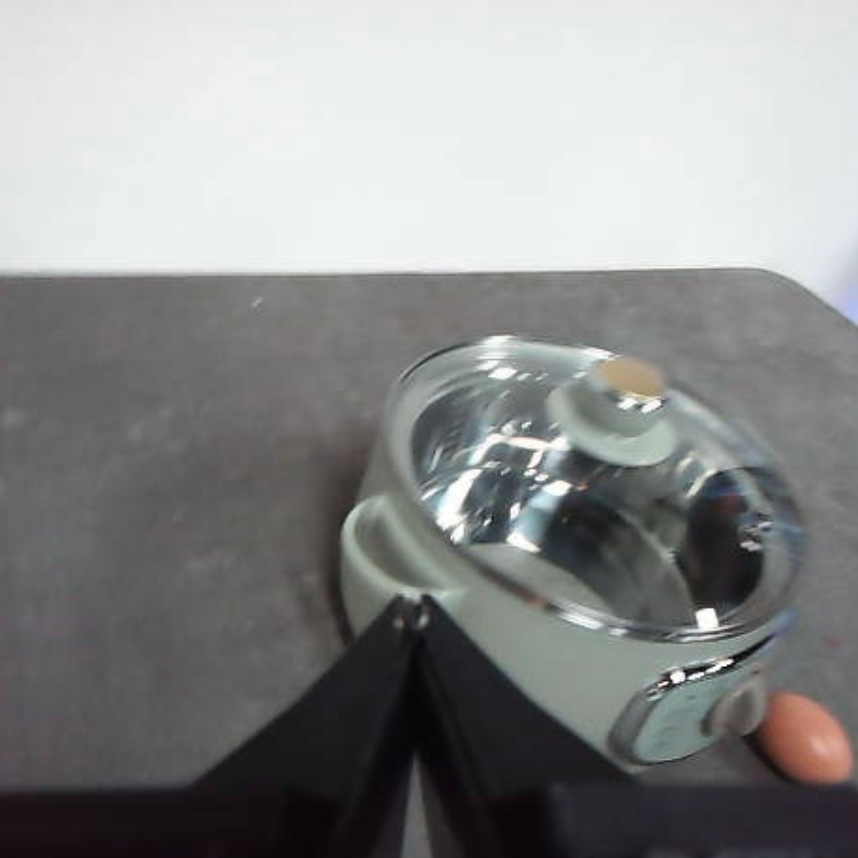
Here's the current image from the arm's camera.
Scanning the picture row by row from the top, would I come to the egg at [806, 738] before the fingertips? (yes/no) no
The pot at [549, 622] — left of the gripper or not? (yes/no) no
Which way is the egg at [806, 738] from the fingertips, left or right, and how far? right: 22.5 cm
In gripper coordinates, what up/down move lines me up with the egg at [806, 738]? down: 25.4 cm
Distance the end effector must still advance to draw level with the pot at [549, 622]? 21.0 cm
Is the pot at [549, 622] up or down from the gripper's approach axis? down
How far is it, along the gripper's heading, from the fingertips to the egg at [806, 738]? 28.7 cm
